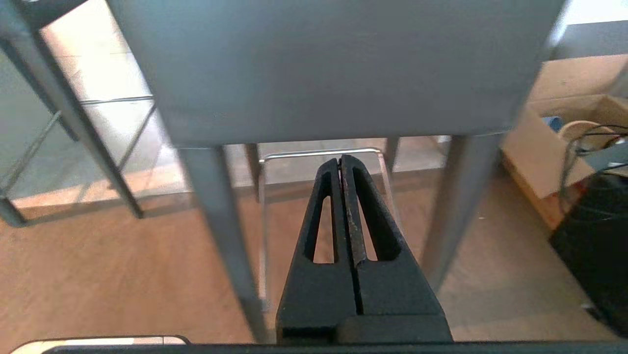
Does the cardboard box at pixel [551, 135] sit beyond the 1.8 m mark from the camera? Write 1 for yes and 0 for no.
0
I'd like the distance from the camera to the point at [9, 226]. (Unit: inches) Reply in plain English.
The point at [9, 226] has a depth from the camera of 36 in.
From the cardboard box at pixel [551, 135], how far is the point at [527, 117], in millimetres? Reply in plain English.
The estimated distance from the point at [527, 117] to the cardboard box at pixel [551, 135] is 98 mm.
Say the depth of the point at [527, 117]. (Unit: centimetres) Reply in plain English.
From the viewpoint of this photo, the point at [527, 117] is 89 cm away.
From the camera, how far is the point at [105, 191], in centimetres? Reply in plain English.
The distance between the lens and the point at [105, 191] is 101 cm.
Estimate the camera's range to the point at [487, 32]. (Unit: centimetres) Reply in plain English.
Measured from the camera, the point at [487, 32] is 26 cm away.
